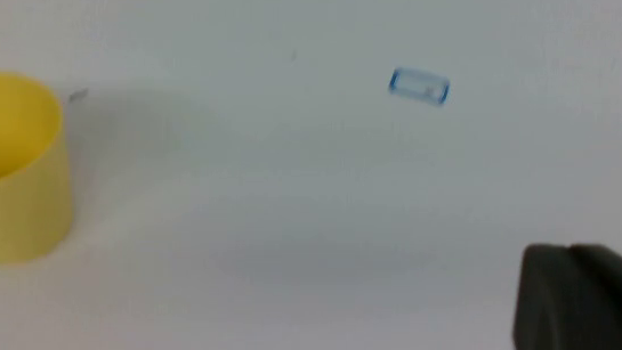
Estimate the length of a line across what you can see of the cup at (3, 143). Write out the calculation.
Real size ≈ 9.9 cm
Endpoints: (3, 72), (3, 261)
Size in pixels = 261 - 72 = 189 px
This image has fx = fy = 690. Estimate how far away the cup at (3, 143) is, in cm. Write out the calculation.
Depth = focal length · real size / size in pixels = 690 · 9.9 / 189 = 36.1 cm
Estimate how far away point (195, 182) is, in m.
0.41
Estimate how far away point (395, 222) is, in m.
0.40
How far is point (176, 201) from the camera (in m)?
0.41
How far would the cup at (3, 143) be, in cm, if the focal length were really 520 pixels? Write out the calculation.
Depth = focal length · real size / size in pixels = 520 · 9.9 / 189 = 27.2 cm
